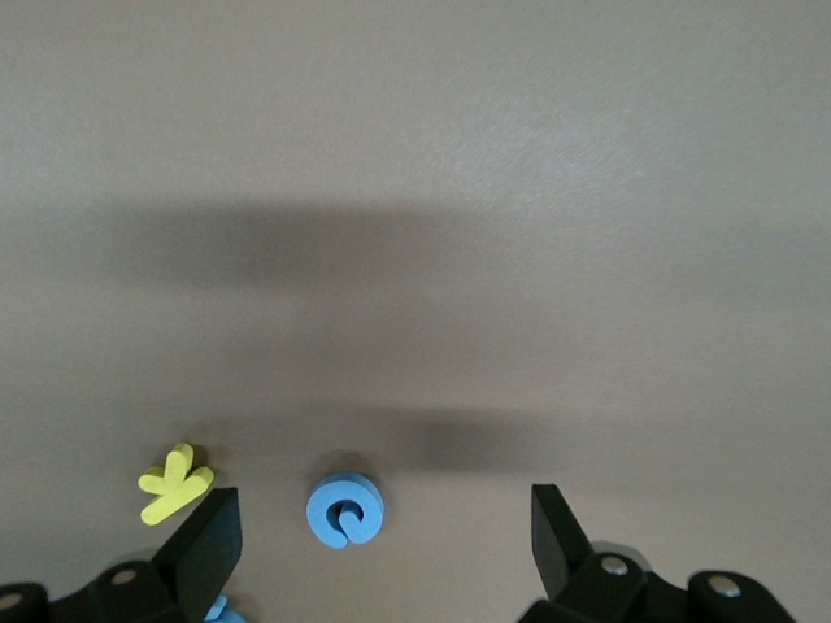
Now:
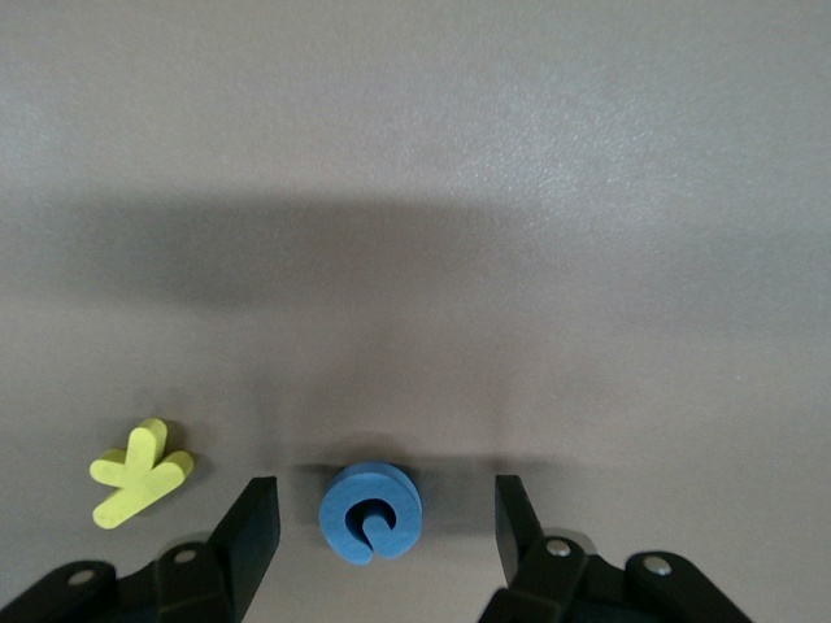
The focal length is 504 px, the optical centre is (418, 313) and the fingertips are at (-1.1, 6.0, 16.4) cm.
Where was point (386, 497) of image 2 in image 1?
[355, 498]
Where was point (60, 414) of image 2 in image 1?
[115, 442]
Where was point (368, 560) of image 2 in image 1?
[343, 545]
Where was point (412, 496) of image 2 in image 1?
[375, 497]
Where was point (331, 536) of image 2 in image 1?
[316, 528]
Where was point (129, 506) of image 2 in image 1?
[167, 508]
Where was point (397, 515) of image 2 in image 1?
[364, 511]
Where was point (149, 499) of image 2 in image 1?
[182, 502]
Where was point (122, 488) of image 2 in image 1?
[162, 495]
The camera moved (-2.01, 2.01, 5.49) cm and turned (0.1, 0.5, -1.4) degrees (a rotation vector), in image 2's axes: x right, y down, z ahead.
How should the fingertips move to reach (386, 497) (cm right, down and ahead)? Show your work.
Match in image 1: (355, 498)
Lens distortion: small
Without the rotation = (355, 498) rotated by (-0.1, -0.5, 1.4) degrees = (346, 498)
Parallax in x = 346 - 386 = -40 px
Pixels from centre = 346 - 418 = -72 px
Depth = (focal length * move right - pixels from centre * move ahead) / parallax = (504 * (-2.01) - (-72) * 5.49) / (-40) = (-1013.04 - (-395.28)) / (-40) = -617.76 / (-40) = 15.4 cm
Right of the camera = (x - centre x) * depth / focal length = (386 - 418) * 15.4 / 504 = -1.0 cm
Down from the camera = (y - centre y) * depth / focal length = (497 - 313) * 15.4 / 504 = 5.6 cm
Offset = (right, down, depth) - fingertips = (-1.0, 5.6, 15.4) - (-1.1, 6.0, 16.4) = (0.1, -0.4, -1.0) cm
Between the fingers? yes
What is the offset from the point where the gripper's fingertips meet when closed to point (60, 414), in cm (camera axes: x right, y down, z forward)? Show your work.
Match in image 1: (115, 442)
Lens distortion: small
Without the rotation = (115, 442) rotated by (-0.1, -0.5, 1.4) degrees = (106, 436)
Parallax in x = 106 - 60 = 46 px
Pixels from centre = 106 - 418 = -312 px
Depth = (focal length * move right - pixels from centre * move ahead) / parallax = (504 * (-2.01) - (-312) * 5.49) / 46 = (-1013.04 - (-1712.88)) / 46 = 699.84 / 46 = 15.2 cm
Right of the camera = (x - centre x) * depth / focal length = (60 - 418) * 15.2 / 504 = -10.8 cm
Down from the camera = (y - centre y) * depth / focal length = (414 - 313) * 15.2 / 504 = 3.0 cm
Offset = (right, down, depth) - fingertips = (-10.8, 3.0, 15.2) - (-1.1, 6.0, 16.4) = (-9.7, -3.0, -1.2) cm
Between the fingers? no
